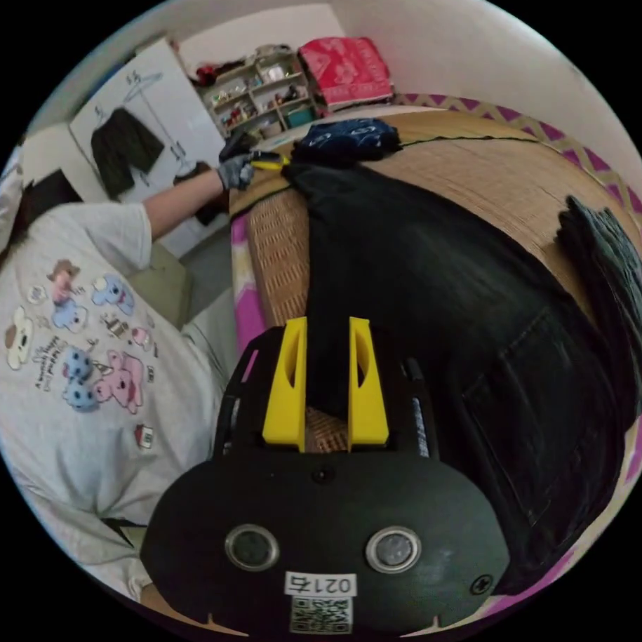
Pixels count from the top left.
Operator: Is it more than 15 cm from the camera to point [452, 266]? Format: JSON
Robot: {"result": true}
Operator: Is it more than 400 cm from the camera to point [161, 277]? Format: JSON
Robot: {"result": false}
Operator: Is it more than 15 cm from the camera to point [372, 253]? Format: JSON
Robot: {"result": true}
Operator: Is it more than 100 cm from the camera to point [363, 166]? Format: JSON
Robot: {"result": false}
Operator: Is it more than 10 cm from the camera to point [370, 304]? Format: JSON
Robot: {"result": true}
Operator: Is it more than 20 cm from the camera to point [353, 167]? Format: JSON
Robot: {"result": true}
